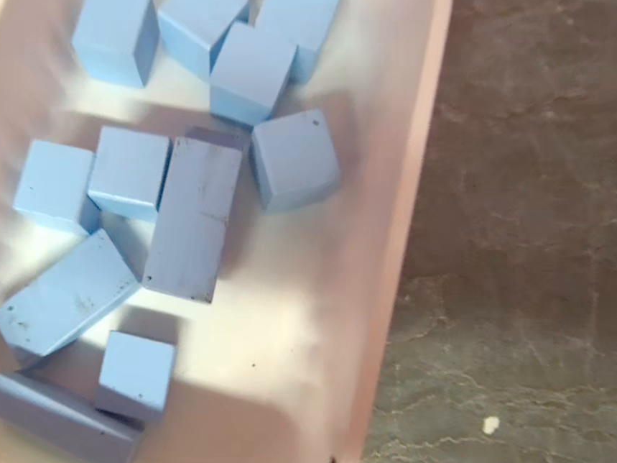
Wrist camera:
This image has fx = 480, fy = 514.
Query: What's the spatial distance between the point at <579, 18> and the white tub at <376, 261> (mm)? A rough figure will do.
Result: 181 millimetres
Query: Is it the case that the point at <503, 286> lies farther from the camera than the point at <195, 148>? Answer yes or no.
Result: yes
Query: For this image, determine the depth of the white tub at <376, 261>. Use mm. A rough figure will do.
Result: 171 millimetres
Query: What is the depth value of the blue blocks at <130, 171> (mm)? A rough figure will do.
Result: 188 millimetres
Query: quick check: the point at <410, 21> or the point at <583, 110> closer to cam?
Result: the point at <410, 21>
